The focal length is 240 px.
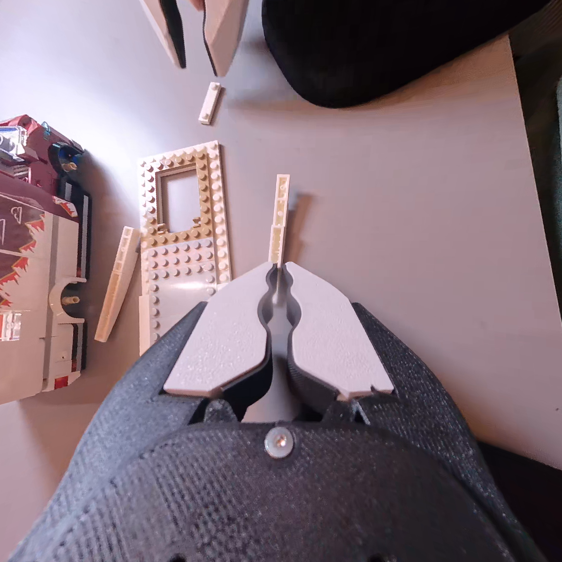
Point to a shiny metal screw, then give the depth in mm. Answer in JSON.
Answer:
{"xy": [279, 441], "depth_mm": 52}

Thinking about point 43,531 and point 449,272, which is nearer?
point 43,531

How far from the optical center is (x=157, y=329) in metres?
0.154

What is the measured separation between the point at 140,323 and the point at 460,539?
0.563ft

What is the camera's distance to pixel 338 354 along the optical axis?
0.074m

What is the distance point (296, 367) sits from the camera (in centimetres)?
7.0

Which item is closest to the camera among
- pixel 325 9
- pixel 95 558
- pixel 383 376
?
pixel 95 558

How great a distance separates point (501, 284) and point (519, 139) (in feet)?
0.285

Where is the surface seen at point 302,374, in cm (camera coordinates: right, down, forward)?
(0.6, 2.7, 6.9)

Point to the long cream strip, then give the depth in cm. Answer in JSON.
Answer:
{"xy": [278, 222], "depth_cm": 14.8}

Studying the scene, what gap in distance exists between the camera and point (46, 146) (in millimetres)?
164

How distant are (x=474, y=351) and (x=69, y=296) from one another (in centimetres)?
25.9

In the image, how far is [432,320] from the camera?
0.132m

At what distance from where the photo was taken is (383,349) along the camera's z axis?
0.250 ft

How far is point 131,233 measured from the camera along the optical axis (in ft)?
0.536

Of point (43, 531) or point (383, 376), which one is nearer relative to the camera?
point (43, 531)

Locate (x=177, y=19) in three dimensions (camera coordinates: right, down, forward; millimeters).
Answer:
(-62, -158, 142)

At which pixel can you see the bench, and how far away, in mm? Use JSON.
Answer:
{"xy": [395, 212], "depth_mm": 144}

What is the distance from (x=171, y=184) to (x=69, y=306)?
116mm

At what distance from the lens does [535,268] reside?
126 mm

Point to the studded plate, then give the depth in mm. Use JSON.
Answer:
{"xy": [182, 243], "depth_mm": 160}
